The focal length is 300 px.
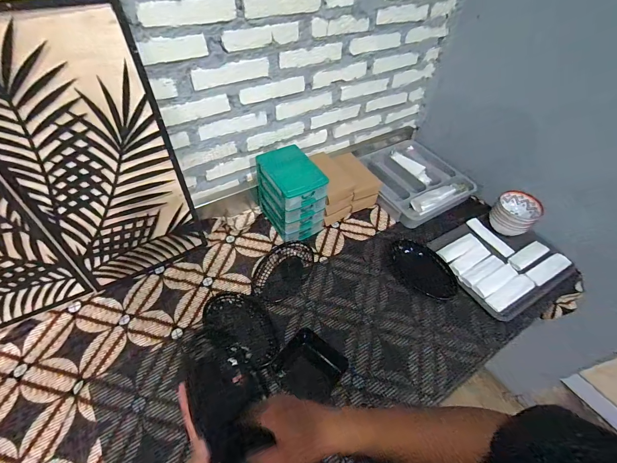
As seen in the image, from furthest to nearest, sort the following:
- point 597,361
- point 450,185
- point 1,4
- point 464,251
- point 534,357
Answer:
point 534,357 > point 597,361 > point 450,185 > point 464,251 > point 1,4

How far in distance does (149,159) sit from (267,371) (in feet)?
1.780

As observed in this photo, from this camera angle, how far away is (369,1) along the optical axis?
0.753 m

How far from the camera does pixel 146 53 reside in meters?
0.579

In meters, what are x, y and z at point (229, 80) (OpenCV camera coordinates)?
(-0.185, -0.354, 0.707)

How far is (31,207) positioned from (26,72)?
0.823 ft

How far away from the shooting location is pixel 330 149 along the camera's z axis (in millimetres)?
1031

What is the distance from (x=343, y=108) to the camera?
950 millimetres

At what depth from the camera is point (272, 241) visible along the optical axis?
35.72 inches

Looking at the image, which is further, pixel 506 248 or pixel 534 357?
pixel 534 357

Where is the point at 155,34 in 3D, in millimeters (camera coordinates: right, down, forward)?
(-290, -373, 570)

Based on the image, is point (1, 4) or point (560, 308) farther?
point (560, 308)

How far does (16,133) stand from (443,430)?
82.8 centimetres

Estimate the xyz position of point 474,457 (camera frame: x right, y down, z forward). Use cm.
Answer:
(20.9, 28.6, 37.9)

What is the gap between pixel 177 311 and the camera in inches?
29.58

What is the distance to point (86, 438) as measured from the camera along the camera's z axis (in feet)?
1.881

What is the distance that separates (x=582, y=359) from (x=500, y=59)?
1188 millimetres

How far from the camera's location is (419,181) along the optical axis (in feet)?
3.398

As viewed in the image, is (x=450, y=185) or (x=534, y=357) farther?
(x=534, y=357)

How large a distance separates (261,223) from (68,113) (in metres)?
0.526

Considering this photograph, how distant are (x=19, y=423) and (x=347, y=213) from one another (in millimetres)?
906

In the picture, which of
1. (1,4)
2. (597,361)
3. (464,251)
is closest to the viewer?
(1,4)

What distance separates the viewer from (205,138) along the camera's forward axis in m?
0.768
